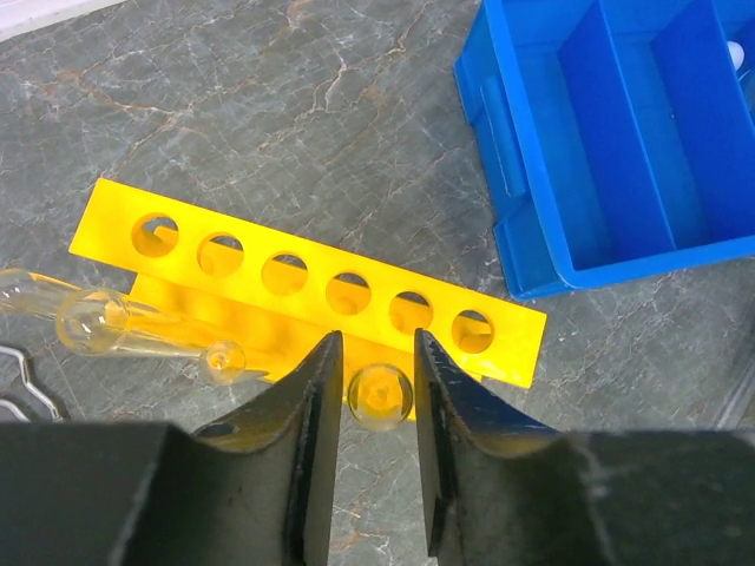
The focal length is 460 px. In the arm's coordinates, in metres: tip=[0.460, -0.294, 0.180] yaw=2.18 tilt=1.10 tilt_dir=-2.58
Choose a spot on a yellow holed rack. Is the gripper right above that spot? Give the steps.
Yellow holed rack: pixel (274, 288)
Spot straight below the gripper: (357, 366)
Offset right in the picture ≈ -0.045 m
Offset up in the picture ≈ 0.034 m
Picture right, in the arm's axes = (cos(yaw), sin(yaw)) = (cos(2.18), sin(2.18)) = (-0.572, 0.820)
Picture up, in the arm's axes = (-sin(yaw), cos(yaw)) = (-0.820, -0.572)
Move = offset right × picture right + offset up × picture up = -0.045 × (-0.572, 0.820) + 0.034 × (-0.820, -0.572) = (-0.002, -0.056) m
New position = tip + move = (0.460, -0.294) + (-0.002, -0.056) = (0.458, -0.350) m
Length of the move = √((-0.002)² + (-0.056)²) = 0.056 m
Lined up (within 0.02 m)? 0.056 ≥ 0.02, so no
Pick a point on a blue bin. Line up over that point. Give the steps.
Blue bin: pixel (606, 111)
Spot straight below the gripper: (357, 366)
Offset right in the picture ≈ 0.168 m
Offset up in the picture ≈ 0.172 m
Picture right, in the arm's axes = (cos(yaw), sin(yaw)) = (cos(2.18), sin(2.18)) = (-0.572, 0.820)
Picture up, in the arm's axes = (-sin(yaw), cos(yaw)) = (-0.820, -0.572)
Move = offset right × picture right + offset up × picture up = 0.168 × (-0.572, 0.820) + 0.172 × (-0.820, -0.572) = (-0.237, 0.039) m
New position = tip + move = (0.460, -0.294) + (-0.237, 0.039) = (0.223, -0.255) m
Length of the move = √((-0.237)² + 0.039²) = 0.240 m
Lined up to begin with (within 0.02 m)? 0.240 ≥ 0.02, so no
